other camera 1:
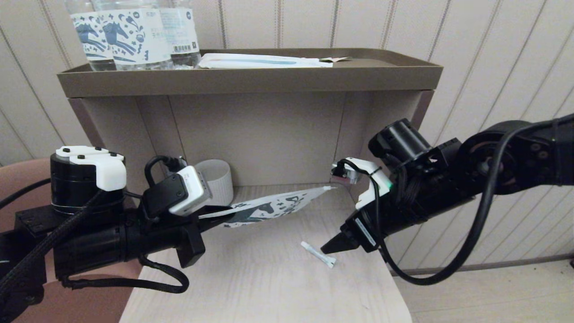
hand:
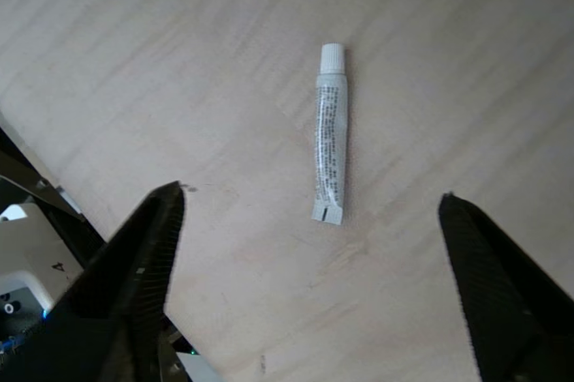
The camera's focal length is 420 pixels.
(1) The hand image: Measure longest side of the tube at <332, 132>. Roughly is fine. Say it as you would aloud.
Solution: Seventy-five millimetres
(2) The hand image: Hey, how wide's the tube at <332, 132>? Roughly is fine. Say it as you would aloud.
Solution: Fourteen millimetres
